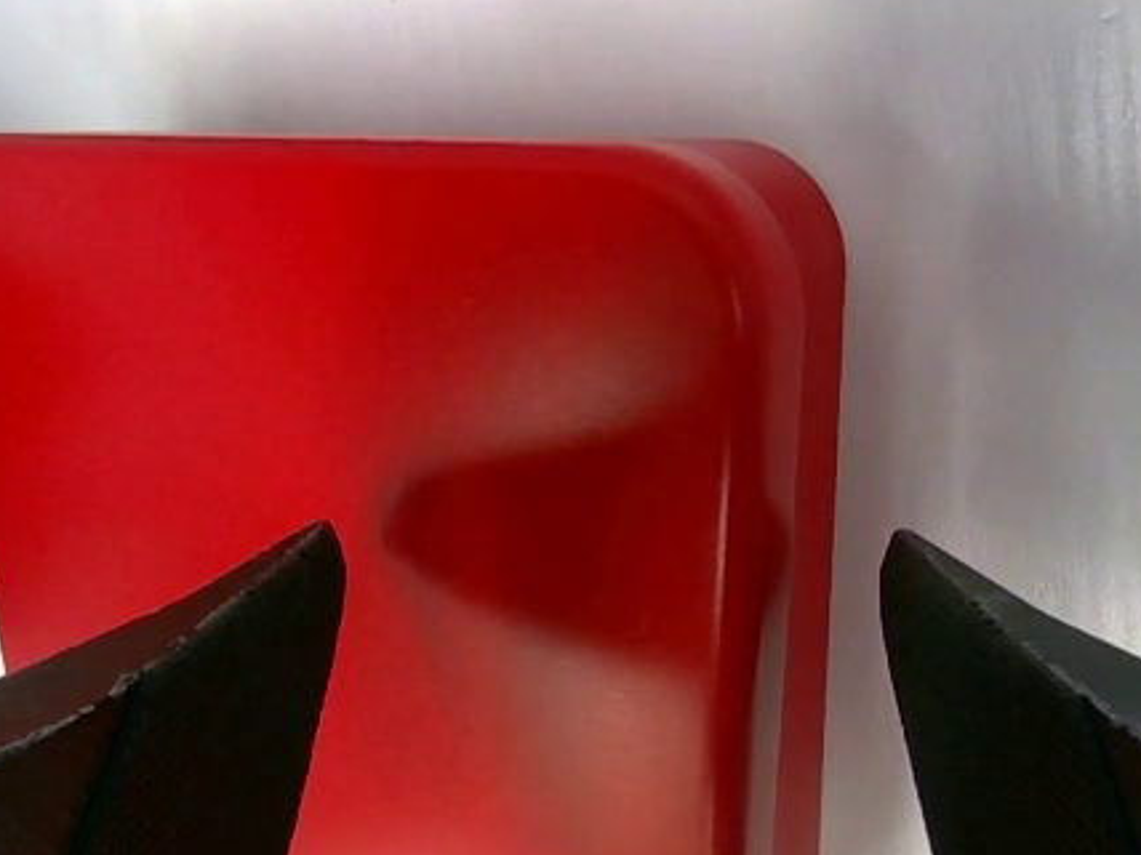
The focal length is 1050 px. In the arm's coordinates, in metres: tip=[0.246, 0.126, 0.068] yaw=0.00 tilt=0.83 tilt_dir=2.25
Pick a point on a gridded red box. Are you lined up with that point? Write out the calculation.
Gridded red box: at (537, 366)
Spot straight below the gripper: (608, 558)
Error right in the image ≈ -0.007 m
Error up in the image ≈ 0.028 m
Image right, in the arm's axes = (cos(yaw), sin(yaw)) = (cos(0.00), sin(0.00)) = (1.000, 0.000)
Image up, in the arm's axes = (-sin(yaw), cos(yaw)) = (0.000, 1.000)
Move = error right × image right + error up × image up = -0.007 × (1.000, 0.000) + 0.028 × (0.000, 1.000) = (-0.007, 0.028) m
Goal = tip + move = (0.246, 0.126) + (-0.007, 0.028) = (0.239, 0.154) m
Distance to move = √((-0.007)² + 0.028²) = 0.029 m
Lined up (within 0.02 m)? 0.029 ≥ 0.02, so no
